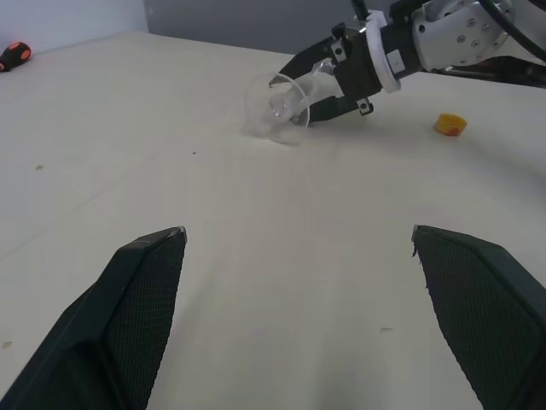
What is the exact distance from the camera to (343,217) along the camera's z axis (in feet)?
0.807

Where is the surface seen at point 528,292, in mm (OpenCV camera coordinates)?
(49, 16, 63)

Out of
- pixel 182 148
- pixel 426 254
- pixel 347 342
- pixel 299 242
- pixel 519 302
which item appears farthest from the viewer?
pixel 182 148

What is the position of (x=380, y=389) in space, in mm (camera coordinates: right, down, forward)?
(49, 81, 151)

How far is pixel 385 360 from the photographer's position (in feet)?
0.531

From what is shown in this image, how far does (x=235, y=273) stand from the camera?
20.2cm

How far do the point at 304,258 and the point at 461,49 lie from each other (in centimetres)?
21.3

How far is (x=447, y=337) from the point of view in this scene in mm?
85

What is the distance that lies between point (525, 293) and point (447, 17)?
27.0 cm

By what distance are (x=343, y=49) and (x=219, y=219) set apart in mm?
185

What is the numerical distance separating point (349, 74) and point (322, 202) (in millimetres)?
127

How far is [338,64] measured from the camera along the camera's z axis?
0.299 meters

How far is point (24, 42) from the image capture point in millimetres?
544

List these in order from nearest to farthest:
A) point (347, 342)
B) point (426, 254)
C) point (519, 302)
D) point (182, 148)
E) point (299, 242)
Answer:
point (519, 302) < point (426, 254) < point (347, 342) < point (299, 242) < point (182, 148)

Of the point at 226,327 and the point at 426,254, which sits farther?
the point at 226,327

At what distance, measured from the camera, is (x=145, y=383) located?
7.1 cm

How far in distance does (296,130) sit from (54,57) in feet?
1.553

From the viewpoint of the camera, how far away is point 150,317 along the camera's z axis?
0.246 ft

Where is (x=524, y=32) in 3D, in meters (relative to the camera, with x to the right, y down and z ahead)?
(0.182, -0.128, 0.240)

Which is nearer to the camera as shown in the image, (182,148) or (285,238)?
(285,238)

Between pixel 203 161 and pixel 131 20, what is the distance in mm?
625

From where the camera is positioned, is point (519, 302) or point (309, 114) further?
point (309, 114)

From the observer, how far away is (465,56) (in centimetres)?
26.9
